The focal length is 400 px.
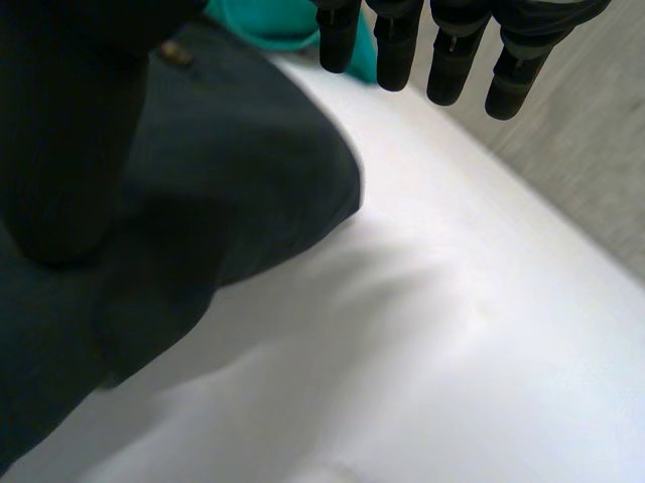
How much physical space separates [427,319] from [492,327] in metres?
0.057

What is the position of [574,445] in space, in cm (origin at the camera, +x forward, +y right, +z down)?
(21.7, 14.1, 11.5)

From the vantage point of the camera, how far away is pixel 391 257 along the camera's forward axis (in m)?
0.266

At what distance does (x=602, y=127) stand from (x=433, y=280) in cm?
40.1

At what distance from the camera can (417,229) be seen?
1.017ft

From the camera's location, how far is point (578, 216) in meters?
0.529

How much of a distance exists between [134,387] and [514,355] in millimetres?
221

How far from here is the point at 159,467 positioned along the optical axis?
0.408 ft

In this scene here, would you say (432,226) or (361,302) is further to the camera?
(432,226)

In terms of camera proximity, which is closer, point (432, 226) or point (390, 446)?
point (390, 446)

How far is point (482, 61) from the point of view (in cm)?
59.8

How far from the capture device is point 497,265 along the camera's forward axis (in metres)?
0.330

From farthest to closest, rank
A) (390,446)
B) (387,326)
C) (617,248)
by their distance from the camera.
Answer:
(617,248) → (387,326) → (390,446)

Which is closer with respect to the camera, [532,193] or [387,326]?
[387,326]

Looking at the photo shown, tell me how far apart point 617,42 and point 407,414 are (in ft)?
1.777

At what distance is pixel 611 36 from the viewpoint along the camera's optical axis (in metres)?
0.482

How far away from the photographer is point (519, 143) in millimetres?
574

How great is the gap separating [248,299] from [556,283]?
1.005ft

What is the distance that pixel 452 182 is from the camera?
423 mm

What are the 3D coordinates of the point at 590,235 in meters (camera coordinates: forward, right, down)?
(0.523, 0.360, -0.003)

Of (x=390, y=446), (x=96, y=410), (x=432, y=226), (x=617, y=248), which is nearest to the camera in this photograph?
(x=96, y=410)

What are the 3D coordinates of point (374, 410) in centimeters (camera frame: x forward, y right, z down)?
(17.5, 2.4, 7.6)

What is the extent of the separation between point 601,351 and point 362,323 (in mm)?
225
